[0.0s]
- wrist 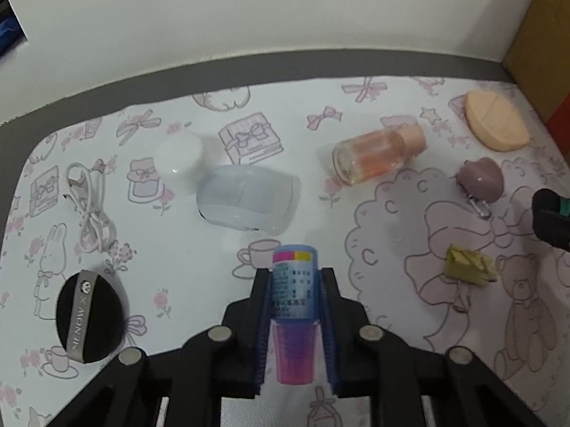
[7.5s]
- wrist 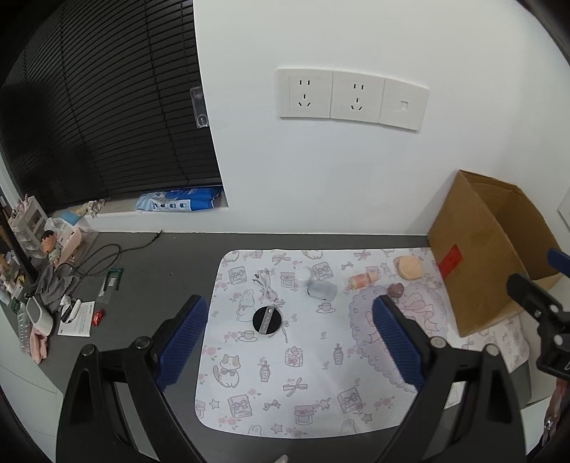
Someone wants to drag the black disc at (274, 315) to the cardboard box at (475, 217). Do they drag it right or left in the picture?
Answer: right
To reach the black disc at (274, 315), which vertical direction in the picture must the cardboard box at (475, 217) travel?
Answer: down
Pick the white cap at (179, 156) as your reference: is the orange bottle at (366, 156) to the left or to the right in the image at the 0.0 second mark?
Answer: right
